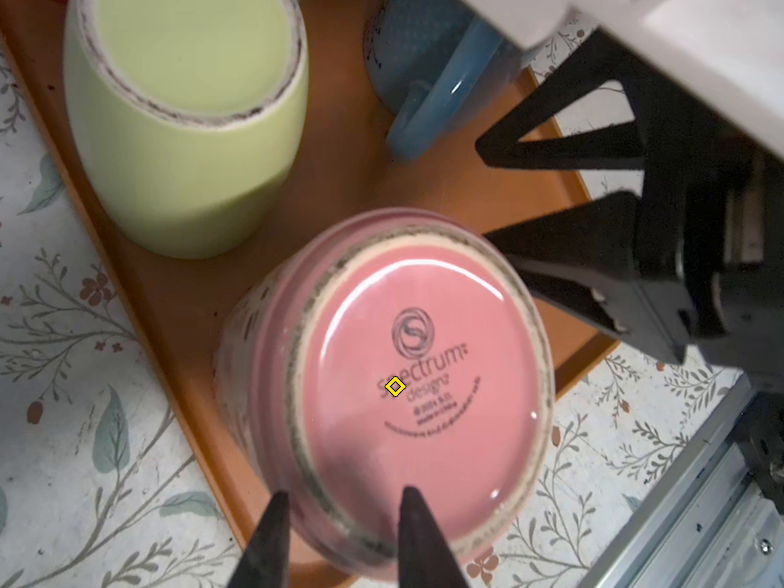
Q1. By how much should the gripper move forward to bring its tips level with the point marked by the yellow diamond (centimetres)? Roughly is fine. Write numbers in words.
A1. Two centimetres

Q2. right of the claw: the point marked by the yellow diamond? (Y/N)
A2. Y

